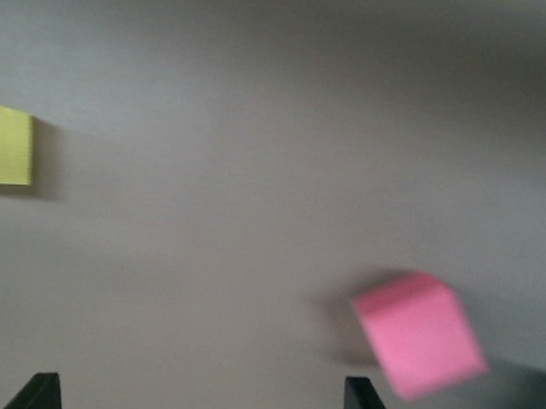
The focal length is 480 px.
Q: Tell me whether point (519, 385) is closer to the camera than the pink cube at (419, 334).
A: no
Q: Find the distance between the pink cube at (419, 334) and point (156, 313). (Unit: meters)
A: 0.206 m
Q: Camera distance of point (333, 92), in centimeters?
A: 38.4 cm
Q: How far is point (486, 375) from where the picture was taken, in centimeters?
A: 38.8 cm
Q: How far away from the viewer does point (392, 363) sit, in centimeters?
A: 33.1 cm
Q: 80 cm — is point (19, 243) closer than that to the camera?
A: yes
